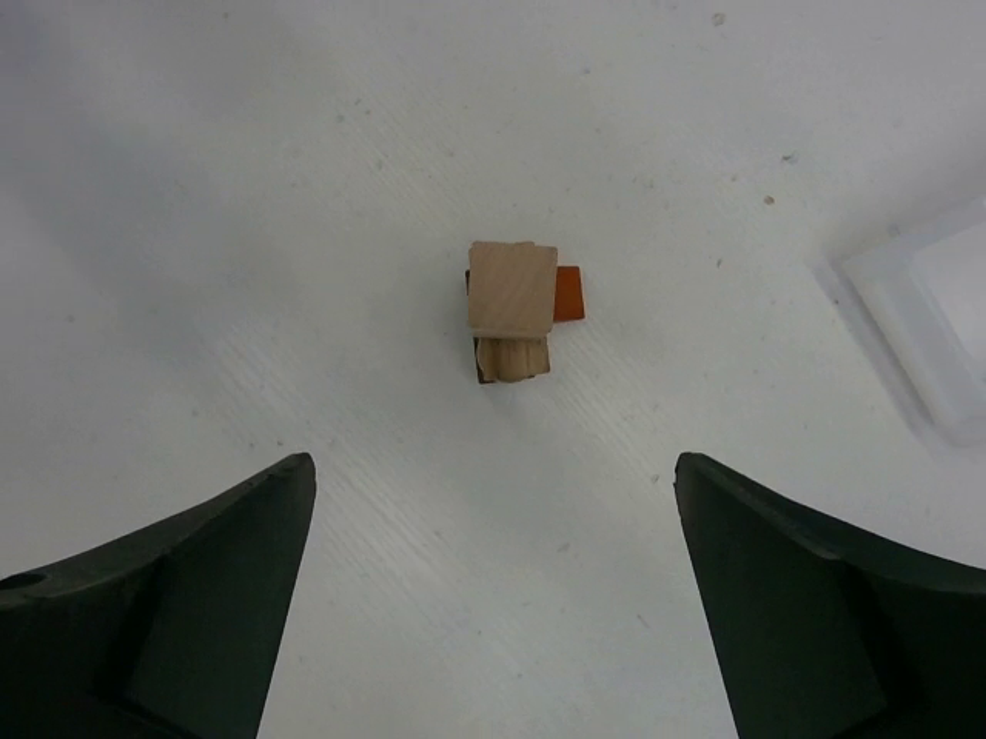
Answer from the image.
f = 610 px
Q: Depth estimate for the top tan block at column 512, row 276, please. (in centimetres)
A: 20.9 centimetres
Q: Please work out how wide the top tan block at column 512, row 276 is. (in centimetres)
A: 2.9 centimetres
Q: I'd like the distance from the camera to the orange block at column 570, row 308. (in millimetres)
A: 330 millimetres
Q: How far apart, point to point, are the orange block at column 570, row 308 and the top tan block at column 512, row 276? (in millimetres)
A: 125 millimetres
